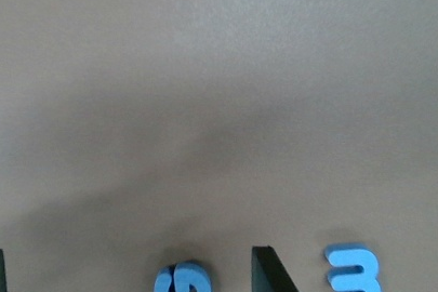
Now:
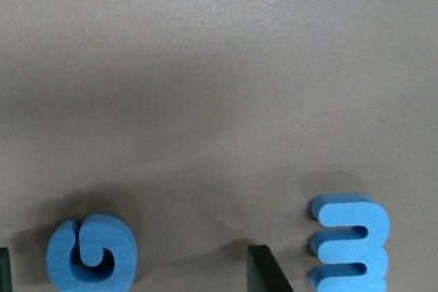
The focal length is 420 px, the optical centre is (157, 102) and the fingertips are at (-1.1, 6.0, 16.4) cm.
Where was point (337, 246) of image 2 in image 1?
[344, 278]
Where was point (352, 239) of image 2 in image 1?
[353, 274]
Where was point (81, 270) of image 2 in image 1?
out of view
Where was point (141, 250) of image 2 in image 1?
[214, 285]
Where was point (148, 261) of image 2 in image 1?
out of view
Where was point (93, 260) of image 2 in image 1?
out of view
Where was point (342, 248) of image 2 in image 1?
[347, 280]
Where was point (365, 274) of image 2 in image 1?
out of view
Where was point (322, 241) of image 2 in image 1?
[334, 276]
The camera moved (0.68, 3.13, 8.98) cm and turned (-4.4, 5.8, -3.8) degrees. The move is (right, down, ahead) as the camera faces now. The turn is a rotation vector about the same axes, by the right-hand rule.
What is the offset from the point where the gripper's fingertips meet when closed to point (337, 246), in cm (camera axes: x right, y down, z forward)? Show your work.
Match in image 1: (344, 278)
Lens distortion: small
Corrected for the turn = (344, 278) rotated by (4.4, -5.8, 3.8) degrees = (281, 245)
Shift in x = 281 - 337 = -56 px
Pixels from centre = 281 - 157 = 124 px
Depth = (focal length × move right - pixels from centre × move ahead) / shift = (420 × 0.68 - 124 × 8.98) / (-56) = (285.6 - 1113.52) / (-56) = -827.92 / (-56) = 14.8 cm
Right of the camera = (x - centre x) × depth / focal length = (337 - 157) × 14.8 / 420 = 6.3 cm
Down from the camera = (y - centre y) × depth / focal length = (246 - 102) × 14.8 / 420 = 5.1 cm
From the fingertips = (right, down, depth) - fingertips = (6.3, 5.1, 14.8) - (-1.1, 6.0, 16.4) = (7.4, -0.9, -1.6) cm
Between the fingers? no
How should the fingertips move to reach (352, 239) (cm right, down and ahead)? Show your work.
Match in image 1: (353, 274)
Lens distortion: small
Corrected for the turn = (353, 274) rotated by (4.4, -5.8, 3.8) degrees = (289, 242)
Shift in x = 289 - 352 = -63 px
Pixels from centre = 289 - 157 = 132 px
Depth = (focal length × move right - pixels from centre × move ahead) / shift = (420 × 0.68 - 132 × 8.98) / (-63) = (285.6 - 1185.36) / (-63) = -899.76 / (-63) = 14.3 cm
Right of the camera = (x - centre x) × depth / focal length = (352 - 157) × 14.3 / 420 = 6.6 cm
Down from the camera = (y - centre y) × depth / focal length = (239 - 102) × 14.3 / 420 = 4.7 cm
From the fingertips = (right, down, depth) - fingertips = (6.6, 4.7, 14.3) - (-1.1, 6.0, 16.4) = (7.7, -1.3, -2.1) cm
Between the fingers? no
